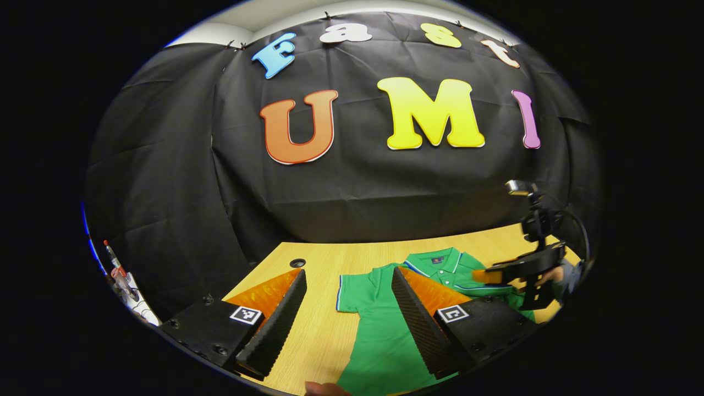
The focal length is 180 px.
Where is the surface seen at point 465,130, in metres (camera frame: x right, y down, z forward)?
(0.367, -0.260, 0.432)

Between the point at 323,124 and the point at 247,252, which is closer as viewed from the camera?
the point at 323,124

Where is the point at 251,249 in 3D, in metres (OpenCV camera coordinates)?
(-0.442, 0.246, 0.669)

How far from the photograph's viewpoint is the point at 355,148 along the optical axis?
0.526 metres

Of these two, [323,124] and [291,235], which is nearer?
[323,124]

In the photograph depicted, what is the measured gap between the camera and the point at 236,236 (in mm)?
630

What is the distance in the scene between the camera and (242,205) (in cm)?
62.7

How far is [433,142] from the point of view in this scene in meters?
0.474

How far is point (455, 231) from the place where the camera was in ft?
1.779

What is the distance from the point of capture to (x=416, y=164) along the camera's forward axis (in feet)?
1.666

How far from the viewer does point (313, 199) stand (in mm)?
587

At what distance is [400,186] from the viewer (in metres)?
0.533

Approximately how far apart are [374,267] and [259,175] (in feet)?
1.760

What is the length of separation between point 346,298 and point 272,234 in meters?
0.482

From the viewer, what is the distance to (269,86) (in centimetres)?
54.1

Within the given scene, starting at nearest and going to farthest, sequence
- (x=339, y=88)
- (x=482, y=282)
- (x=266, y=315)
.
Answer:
1. (x=266, y=315)
2. (x=482, y=282)
3. (x=339, y=88)

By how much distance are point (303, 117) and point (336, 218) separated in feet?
1.377

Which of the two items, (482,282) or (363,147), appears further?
(363,147)

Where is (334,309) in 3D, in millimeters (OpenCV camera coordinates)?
(-34, 253, 296)

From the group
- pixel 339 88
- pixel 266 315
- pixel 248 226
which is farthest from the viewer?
pixel 248 226

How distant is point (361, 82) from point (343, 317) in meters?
0.749

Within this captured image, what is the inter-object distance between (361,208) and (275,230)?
37.6 centimetres

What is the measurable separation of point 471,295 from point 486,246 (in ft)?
0.858
